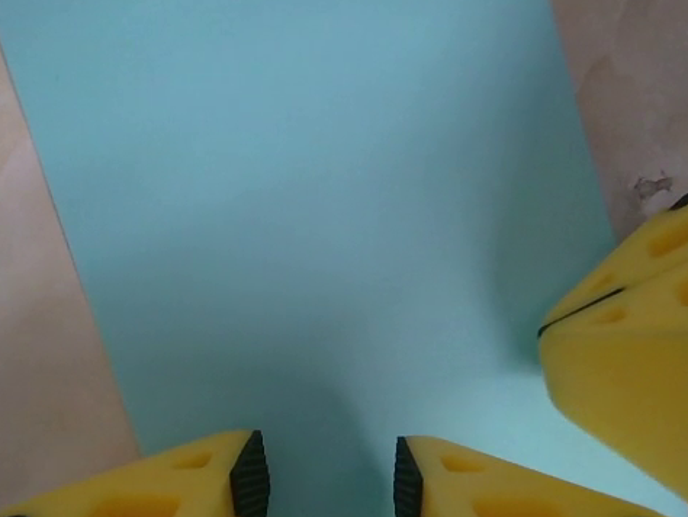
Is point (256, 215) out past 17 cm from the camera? no
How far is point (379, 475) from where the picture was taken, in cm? 10.4 cm
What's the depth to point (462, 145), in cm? 11.1 cm
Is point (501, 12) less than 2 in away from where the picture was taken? no
